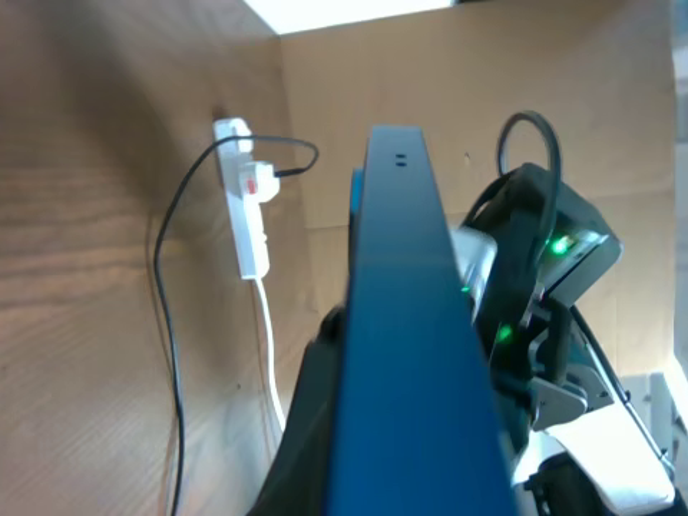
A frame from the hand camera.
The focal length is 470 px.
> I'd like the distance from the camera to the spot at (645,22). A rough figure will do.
Somewhere near 84 centimeters.
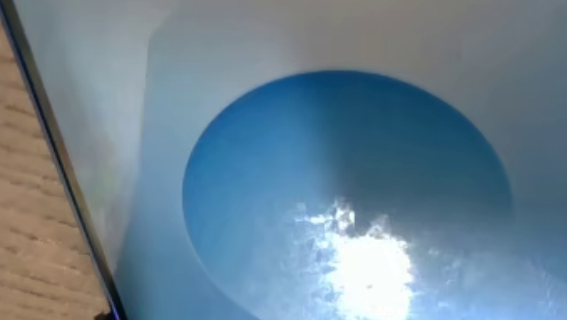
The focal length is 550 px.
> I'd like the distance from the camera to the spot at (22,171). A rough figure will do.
Somewhere near 9 centimeters.
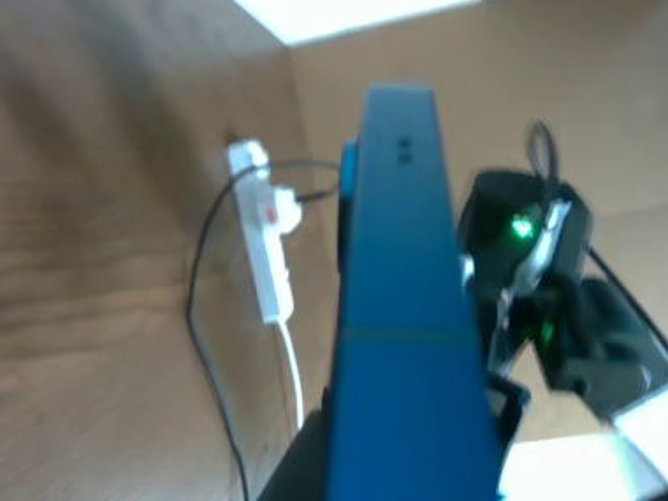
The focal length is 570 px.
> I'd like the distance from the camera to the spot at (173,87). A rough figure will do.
Somewhere near 54 centimeters.
